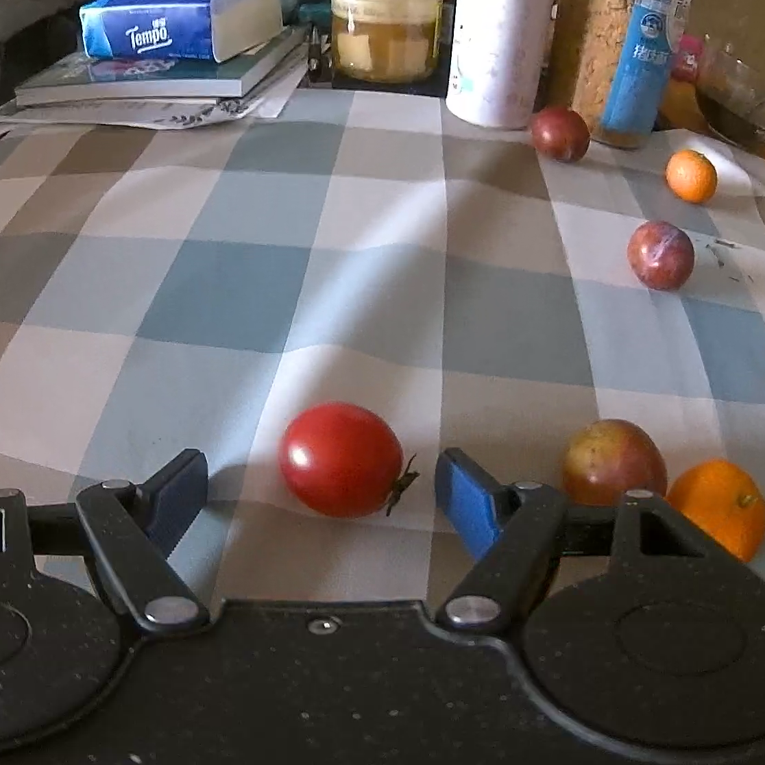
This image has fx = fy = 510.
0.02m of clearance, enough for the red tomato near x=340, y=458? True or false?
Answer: False
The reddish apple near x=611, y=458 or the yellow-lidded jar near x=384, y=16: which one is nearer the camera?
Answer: The reddish apple
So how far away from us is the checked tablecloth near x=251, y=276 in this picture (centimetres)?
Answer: 22.6cm
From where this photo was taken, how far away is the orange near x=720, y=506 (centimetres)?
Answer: 11.8cm
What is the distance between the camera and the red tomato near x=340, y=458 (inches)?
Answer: 5.5in
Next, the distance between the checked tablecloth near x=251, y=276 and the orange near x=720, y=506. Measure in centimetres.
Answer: 20.7cm
